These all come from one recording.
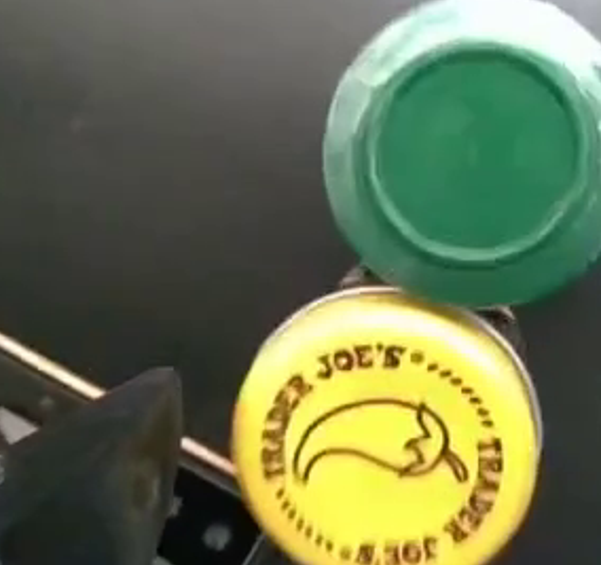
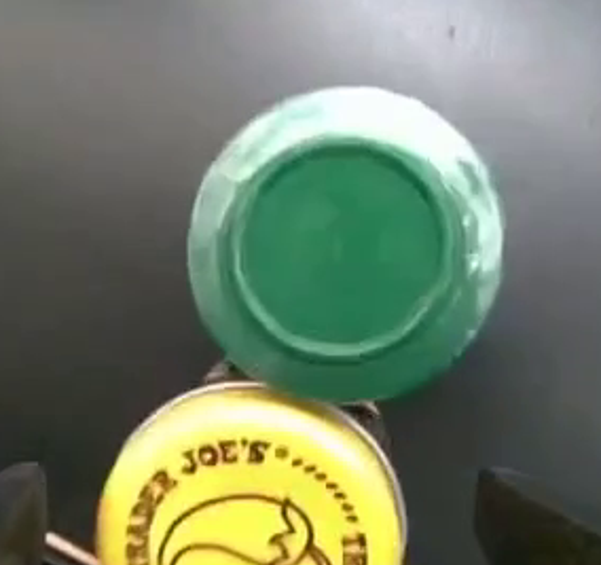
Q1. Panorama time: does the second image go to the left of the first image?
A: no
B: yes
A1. A: no

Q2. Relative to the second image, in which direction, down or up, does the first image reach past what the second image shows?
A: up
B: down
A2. B: down

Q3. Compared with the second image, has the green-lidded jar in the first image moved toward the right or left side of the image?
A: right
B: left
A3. A: right

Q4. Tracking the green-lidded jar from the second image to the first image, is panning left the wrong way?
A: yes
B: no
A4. A: yes

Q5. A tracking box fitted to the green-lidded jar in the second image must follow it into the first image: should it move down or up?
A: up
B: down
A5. A: up

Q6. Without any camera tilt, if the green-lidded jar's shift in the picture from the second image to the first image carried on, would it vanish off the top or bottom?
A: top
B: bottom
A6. A: top

